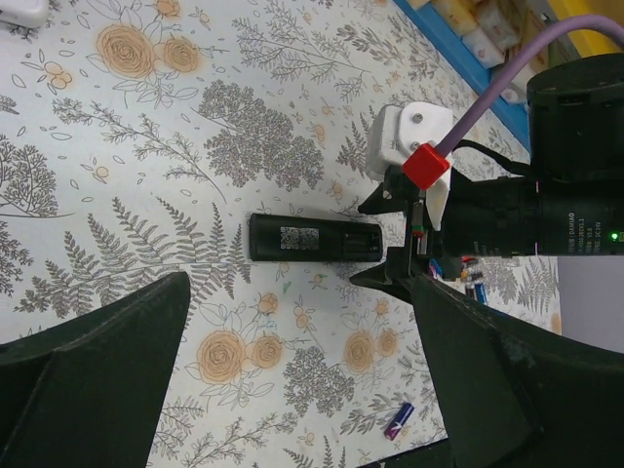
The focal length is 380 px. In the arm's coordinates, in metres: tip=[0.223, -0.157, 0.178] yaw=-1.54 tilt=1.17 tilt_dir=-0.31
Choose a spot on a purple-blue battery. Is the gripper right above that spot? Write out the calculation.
Purple-blue battery: pixel (400, 419)
Spot straight below the gripper: (163, 291)
Offset right in the picture ≈ 0.248 m
Offset up in the picture ≈ -0.127 m
Picture right, in the arm's axes = (cos(yaw), sin(yaw)) = (cos(-1.54), sin(-1.54)) = (0.031, -1.000)
Picture up, in the arm's axes = (-sin(yaw), cos(yaw)) = (1.000, 0.031)
Move = offset right × picture right + offset up × picture up = 0.248 × (0.031, -1.000) + (-0.127) × (1.000, 0.031) = (-0.119, -0.252) m
New position = tip + move = (0.223, -0.157) + (-0.119, -0.252) = (0.104, -0.409) m
Distance to move = √((-0.119)² + (-0.252)²) = 0.279 m
Lined up (within 0.02 m)? 0.279 ≥ 0.02, so no
